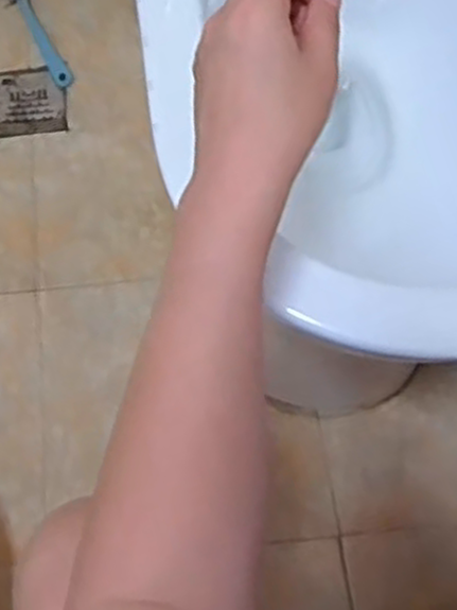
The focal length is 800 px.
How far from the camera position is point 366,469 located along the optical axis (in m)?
0.884

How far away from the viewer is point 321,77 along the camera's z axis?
15.14 inches

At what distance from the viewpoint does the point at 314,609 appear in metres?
0.836

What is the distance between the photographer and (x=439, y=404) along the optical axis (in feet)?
2.967

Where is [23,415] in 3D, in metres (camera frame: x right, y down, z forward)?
(-0.227, 0.121, 0.884)

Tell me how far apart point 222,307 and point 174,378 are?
0.038m

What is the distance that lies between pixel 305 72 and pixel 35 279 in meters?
0.623

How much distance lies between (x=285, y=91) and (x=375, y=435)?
1.921ft

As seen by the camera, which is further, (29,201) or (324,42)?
(29,201)

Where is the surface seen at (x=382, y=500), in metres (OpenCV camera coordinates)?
(0.151, 0.193, 0.873)

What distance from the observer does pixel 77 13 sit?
1.035 metres

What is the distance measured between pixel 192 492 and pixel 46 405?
0.570 meters

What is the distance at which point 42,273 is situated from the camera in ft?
3.081

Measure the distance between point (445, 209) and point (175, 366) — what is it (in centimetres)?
38.9

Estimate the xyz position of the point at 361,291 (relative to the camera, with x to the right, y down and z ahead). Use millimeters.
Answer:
(84, -11, 541)

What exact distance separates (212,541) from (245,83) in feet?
0.671

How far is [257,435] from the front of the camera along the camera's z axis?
14.51 inches

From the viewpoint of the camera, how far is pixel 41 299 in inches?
36.62

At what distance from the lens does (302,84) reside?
37.6cm
